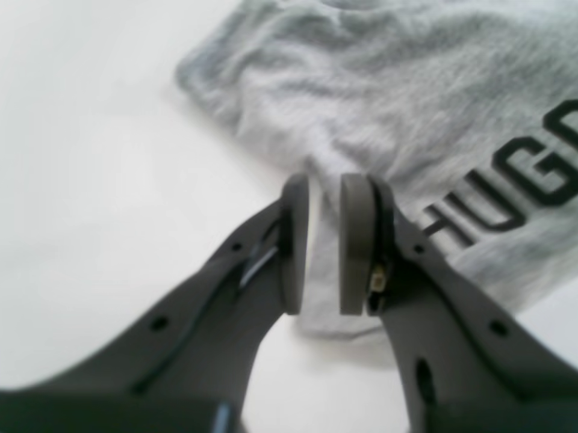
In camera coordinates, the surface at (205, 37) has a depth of 23.4 cm.
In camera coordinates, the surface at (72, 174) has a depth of 21.7 cm.
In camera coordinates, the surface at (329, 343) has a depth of 16.4 cm.
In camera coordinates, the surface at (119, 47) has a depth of 25.0 cm.
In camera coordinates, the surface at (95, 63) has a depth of 24.7 cm.
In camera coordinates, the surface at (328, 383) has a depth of 15.7 cm.
